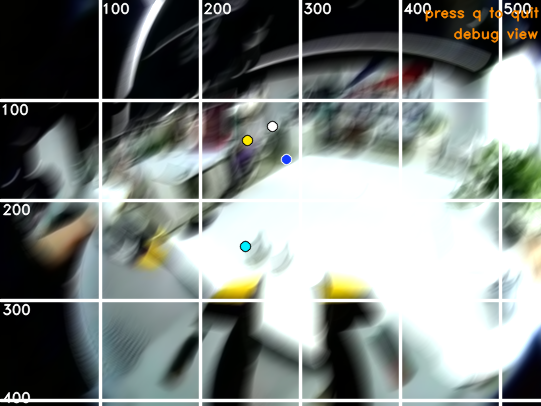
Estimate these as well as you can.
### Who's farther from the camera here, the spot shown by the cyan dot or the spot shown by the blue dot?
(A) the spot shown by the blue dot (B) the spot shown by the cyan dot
(A) the spot shown by the blue dot

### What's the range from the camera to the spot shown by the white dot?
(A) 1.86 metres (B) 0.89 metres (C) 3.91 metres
(C) 3.91 metres

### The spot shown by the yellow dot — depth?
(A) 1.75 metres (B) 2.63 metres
(B) 2.63 metres

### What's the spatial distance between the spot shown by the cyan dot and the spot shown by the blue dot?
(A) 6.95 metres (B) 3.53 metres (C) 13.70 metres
(B) 3.53 metres

